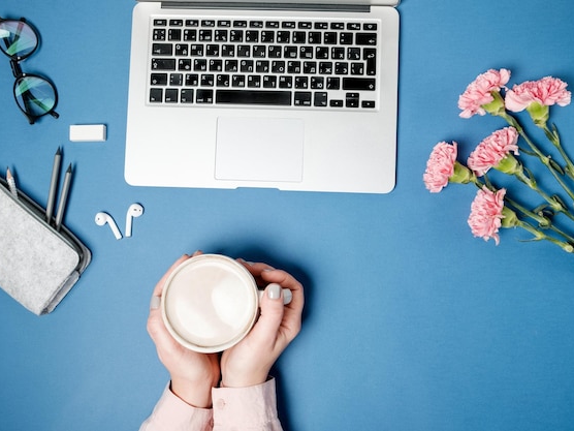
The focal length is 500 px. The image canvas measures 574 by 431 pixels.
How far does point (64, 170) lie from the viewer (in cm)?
84

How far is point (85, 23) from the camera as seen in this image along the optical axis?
85 cm

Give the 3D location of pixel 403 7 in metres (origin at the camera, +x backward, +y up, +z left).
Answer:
(-0.82, 0.34, -0.19)

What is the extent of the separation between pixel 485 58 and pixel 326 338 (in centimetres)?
53

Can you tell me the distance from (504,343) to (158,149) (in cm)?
64

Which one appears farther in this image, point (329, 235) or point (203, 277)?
point (329, 235)

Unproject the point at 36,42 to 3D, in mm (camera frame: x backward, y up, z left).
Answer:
(-844, 295, 429)

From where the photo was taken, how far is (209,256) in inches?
24.7

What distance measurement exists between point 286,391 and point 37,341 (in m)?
0.43

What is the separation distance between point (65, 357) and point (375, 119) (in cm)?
64

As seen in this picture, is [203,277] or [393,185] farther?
[393,185]

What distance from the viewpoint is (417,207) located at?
813 mm

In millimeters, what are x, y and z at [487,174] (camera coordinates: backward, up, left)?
(-808, 67, -325)

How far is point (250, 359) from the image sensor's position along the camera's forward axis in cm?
70

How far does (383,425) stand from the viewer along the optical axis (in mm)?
797

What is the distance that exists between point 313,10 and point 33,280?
2.05 feet

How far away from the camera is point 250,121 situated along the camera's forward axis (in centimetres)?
80

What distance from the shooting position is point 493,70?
0.74m

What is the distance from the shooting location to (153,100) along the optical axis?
0.80 meters

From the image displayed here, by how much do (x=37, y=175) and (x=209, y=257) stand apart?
41 centimetres

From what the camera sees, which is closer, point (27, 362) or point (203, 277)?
point (203, 277)
